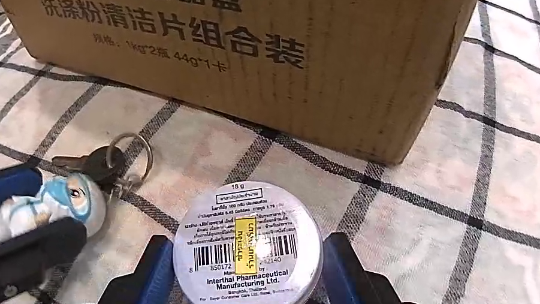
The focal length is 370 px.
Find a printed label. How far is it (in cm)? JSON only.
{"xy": [249, 261], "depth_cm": 11.1}
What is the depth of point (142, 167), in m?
0.167
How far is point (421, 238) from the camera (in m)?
0.137
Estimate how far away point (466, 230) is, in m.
0.136
